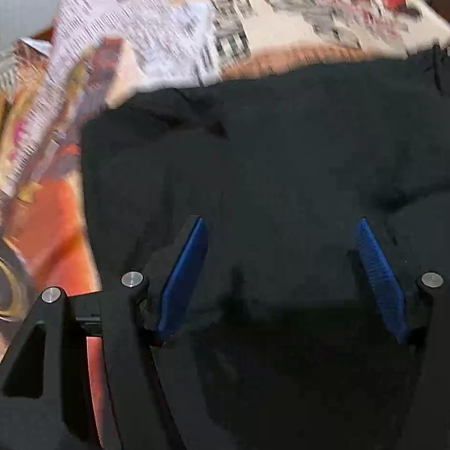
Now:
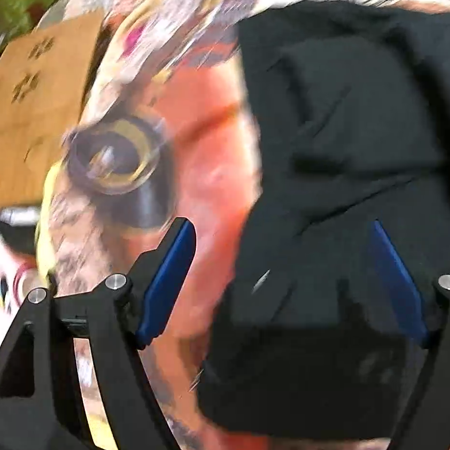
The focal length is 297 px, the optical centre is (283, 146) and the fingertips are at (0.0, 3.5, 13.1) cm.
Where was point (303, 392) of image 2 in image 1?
out of view
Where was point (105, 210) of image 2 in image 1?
[7, 333]
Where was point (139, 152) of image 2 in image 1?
[12, 289]
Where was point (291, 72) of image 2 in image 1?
[119, 190]
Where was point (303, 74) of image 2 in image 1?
[128, 191]
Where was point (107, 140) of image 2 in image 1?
out of view
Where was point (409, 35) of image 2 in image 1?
[231, 125]
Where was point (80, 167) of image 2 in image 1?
out of view
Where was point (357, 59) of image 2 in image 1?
[184, 161]
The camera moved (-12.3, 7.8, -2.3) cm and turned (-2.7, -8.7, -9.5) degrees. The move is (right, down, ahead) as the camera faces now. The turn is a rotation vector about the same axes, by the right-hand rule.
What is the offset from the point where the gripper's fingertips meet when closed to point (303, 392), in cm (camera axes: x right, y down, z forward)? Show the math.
Match in image 1: out of view, so can't triangulate
Depth by eye: about 15.1 cm
Right of the camera: about 1.4 cm
Down from the camera: about 16.9 cm
From the fingertips = (right, down, depth) - fingertips = (1.4, 16.9, 15.1) - (0.0, 3.5, 13.1) = (1.4, 13.4, 2.0) cm
If I closed now, would that point be between the fingertips? no
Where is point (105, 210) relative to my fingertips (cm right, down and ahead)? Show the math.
Match in image 1: (7, 333)
Lens distortion: too large to triangulate
Depth by eye: about 21.9 cm
Right of the camera: about -15.4 cm
Down from the camera: about 5.5 cm
From the fingertips = (right, down, depth) - fingertips = (-15.4, 5.5, 21.9) - (0.0, 3.5, 13.1) = (-15.4, 2.0, 8.8) cm
If I closed now, would that point be between the fingertips? no
